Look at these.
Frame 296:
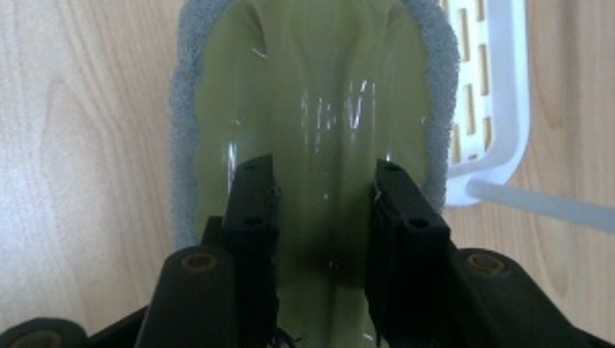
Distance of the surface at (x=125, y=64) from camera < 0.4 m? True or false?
True
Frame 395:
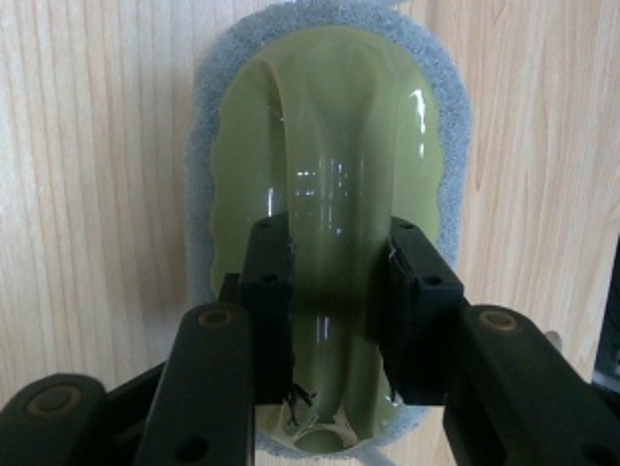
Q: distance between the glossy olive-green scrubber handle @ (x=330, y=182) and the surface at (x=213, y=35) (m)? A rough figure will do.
0.11
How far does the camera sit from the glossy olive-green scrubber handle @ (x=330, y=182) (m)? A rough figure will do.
0.09
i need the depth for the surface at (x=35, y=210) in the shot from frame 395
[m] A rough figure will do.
0.14
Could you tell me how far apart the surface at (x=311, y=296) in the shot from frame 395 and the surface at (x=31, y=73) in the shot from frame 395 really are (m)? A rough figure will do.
0.12
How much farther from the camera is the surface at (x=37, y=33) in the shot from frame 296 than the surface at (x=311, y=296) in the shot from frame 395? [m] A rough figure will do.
0.06
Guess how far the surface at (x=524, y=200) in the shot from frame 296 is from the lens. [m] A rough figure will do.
0.16
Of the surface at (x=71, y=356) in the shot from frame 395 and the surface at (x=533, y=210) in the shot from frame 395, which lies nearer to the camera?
surface at (x=71, y=356) in the shot from frame 395
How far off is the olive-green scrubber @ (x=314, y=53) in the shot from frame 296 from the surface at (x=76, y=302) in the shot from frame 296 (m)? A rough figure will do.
0.14
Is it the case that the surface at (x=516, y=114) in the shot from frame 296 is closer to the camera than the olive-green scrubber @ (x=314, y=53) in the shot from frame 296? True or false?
False
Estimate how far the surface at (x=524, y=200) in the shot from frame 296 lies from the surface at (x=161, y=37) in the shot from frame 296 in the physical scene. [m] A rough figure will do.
0.14
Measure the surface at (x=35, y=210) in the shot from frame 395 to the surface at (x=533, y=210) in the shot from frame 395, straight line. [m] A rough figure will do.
0.29
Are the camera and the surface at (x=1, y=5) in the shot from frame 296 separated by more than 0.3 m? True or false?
False
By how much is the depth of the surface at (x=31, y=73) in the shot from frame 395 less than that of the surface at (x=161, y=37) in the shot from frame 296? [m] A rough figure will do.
0.03
